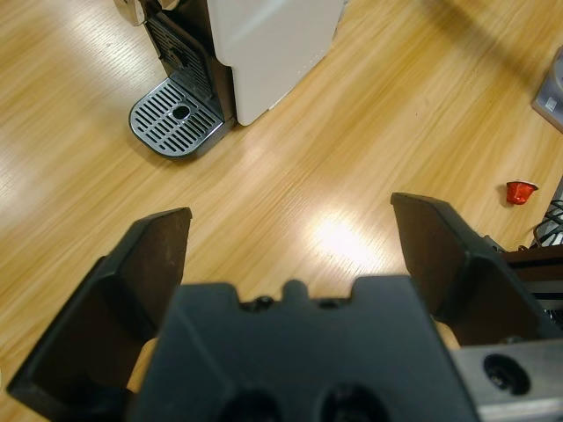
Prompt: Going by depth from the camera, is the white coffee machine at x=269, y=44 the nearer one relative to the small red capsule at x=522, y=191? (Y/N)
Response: Y

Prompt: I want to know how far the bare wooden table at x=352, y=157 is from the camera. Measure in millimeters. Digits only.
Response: 339

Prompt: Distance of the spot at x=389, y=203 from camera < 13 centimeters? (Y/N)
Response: N

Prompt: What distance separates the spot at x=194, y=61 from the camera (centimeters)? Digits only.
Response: 22.3

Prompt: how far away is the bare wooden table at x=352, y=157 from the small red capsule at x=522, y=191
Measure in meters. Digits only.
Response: 0.227

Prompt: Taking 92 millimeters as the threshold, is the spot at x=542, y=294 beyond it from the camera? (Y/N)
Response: Y

